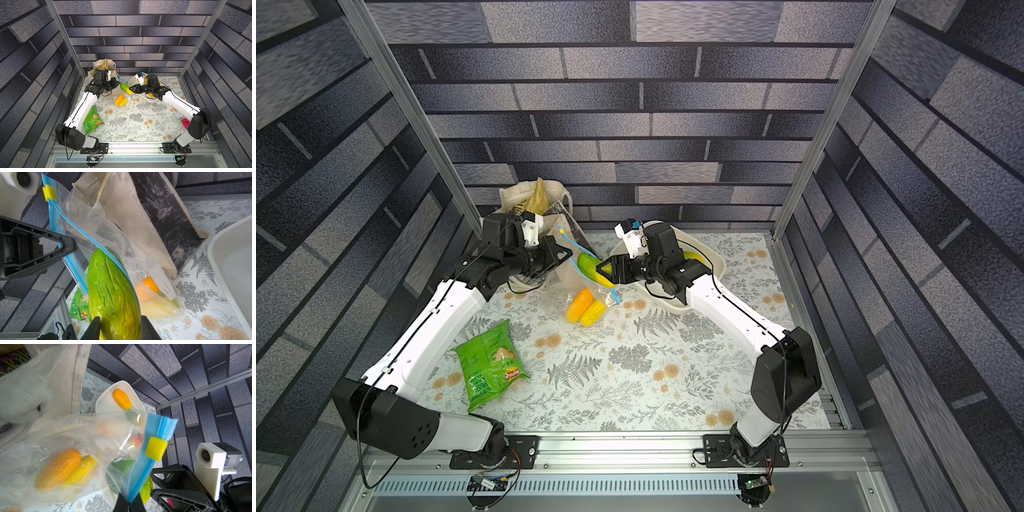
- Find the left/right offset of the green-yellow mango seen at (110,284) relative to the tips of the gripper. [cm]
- 1 cm to the left
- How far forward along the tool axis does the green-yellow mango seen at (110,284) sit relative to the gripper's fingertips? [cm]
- 2 cm
